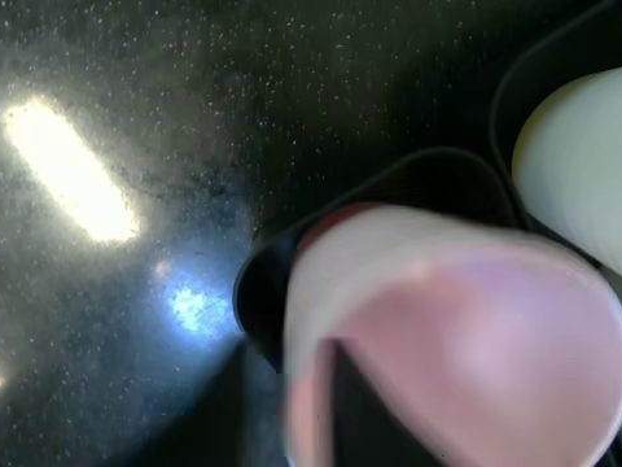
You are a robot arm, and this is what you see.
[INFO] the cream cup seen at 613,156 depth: 12.0 cm
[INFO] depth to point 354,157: 16.4 cm
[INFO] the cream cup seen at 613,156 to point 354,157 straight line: 7.8 cm
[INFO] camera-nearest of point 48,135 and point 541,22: point 48,135
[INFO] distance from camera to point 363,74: 15.7 cm
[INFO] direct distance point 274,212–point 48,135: 8.6 cm
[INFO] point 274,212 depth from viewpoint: 16.3 cm
